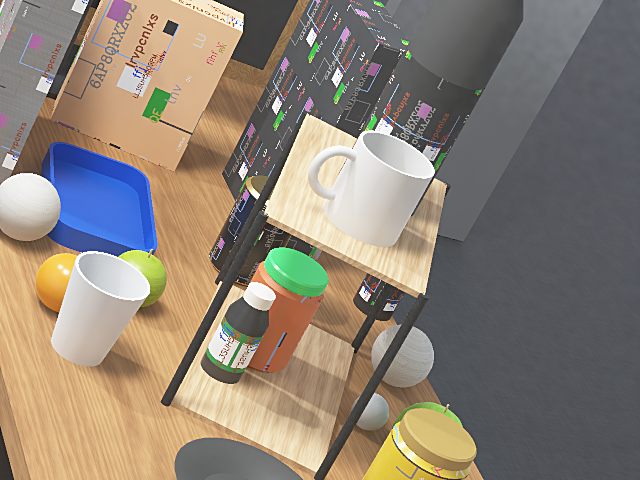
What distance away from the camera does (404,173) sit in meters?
1.769

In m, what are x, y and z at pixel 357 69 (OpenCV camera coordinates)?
(0.042, -0.193, 2.115)

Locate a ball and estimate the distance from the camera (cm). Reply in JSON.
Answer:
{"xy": [407, 359], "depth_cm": 205.0}

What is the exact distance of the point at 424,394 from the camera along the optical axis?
210.9 centimetres

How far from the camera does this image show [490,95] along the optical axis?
3.971 m

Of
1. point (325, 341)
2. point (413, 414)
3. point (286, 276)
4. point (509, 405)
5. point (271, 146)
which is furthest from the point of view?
point (509, 405)

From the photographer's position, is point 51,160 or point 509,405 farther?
point 509,405

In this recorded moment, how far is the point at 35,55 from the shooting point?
2.001 metres

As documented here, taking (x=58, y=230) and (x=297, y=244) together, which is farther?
(x=297, y=244)

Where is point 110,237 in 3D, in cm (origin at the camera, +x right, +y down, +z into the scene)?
(-23.3, -0.3, 207.7)

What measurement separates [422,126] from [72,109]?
58.1 cm

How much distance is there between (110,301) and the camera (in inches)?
70.43

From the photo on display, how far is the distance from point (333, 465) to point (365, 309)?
13.79 inches

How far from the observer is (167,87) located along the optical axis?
224.6 cm

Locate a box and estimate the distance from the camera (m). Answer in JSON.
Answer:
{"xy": [148, 74], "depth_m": 2.238}

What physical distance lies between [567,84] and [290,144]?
11.851 feet

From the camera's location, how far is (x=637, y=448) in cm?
370.9

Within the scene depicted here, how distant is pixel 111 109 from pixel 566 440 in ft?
5.309

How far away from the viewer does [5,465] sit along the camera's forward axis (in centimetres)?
272.1
